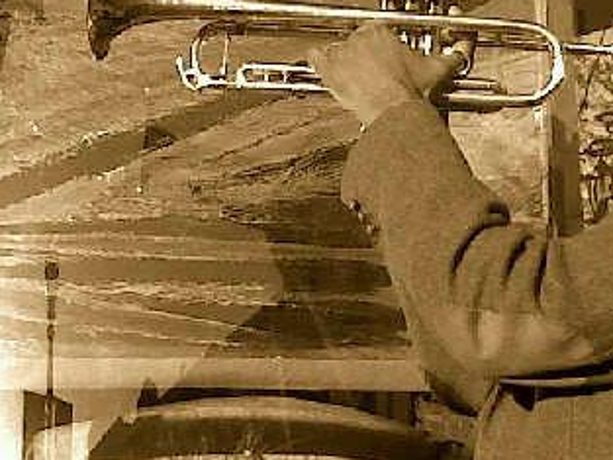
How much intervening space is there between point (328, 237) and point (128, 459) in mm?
425

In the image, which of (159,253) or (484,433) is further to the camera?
(159,253)

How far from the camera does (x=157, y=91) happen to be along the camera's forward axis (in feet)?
7.14

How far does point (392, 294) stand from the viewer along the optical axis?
2.20 m

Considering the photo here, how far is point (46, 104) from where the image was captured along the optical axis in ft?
7.01

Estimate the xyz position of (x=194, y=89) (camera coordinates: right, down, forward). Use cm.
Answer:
(-14, -18, 191)

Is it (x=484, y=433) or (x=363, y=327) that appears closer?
(x=484, y=433)

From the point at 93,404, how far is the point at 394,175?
97 cm

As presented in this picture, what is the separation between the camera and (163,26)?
2195 mm

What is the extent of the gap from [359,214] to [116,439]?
2.79ft

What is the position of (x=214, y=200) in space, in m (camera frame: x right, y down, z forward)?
(-0.13, -0.04, 2.17)

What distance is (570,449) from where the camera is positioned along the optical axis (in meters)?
1.29

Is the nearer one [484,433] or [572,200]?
[484,433]

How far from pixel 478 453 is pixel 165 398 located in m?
0.84

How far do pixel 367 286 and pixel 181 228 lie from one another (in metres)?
0.28

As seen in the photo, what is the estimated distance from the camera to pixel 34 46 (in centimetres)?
215

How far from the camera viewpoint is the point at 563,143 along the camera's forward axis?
2.28 meters

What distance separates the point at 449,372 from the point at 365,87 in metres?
0.30

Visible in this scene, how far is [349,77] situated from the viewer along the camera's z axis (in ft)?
4.75

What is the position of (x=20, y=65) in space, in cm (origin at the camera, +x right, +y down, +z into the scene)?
(-41, -23, 214)

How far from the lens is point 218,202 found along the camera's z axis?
2169 mm
